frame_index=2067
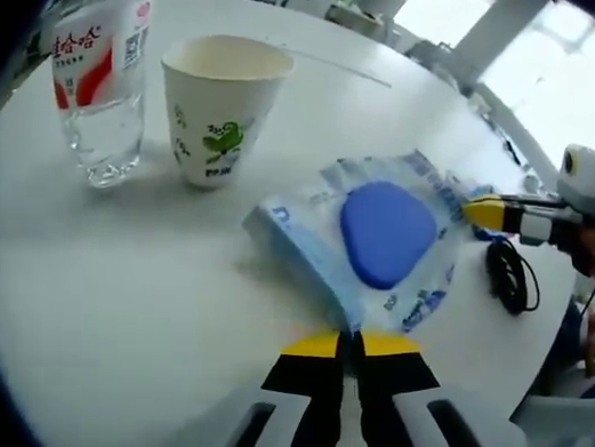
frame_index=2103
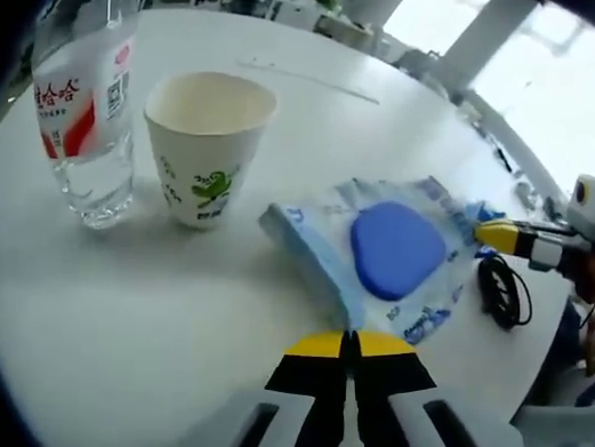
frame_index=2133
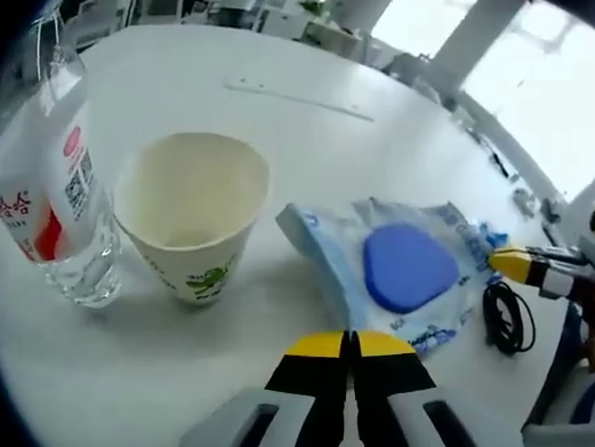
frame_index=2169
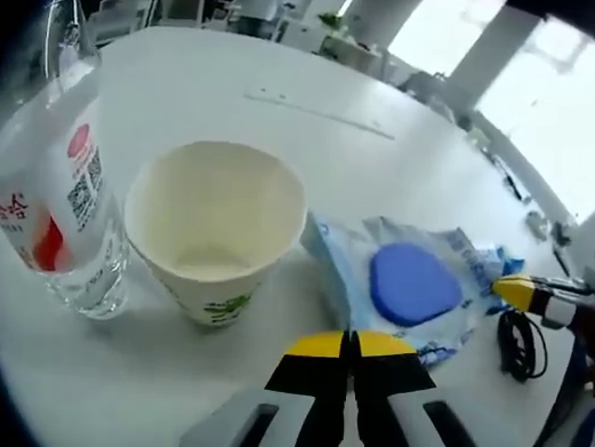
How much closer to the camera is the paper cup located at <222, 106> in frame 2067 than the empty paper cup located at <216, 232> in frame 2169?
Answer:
3.9 centimeters
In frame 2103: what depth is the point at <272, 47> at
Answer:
Roughly 44.1 centimeters
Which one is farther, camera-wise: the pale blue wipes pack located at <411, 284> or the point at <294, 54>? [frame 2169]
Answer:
The point at <294, 54>
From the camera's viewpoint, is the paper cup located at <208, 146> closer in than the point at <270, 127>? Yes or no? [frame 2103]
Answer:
Yes
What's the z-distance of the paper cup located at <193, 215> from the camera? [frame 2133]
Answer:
Roughly 14.4 centimeters
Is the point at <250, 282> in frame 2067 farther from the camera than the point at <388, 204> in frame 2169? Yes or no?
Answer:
No
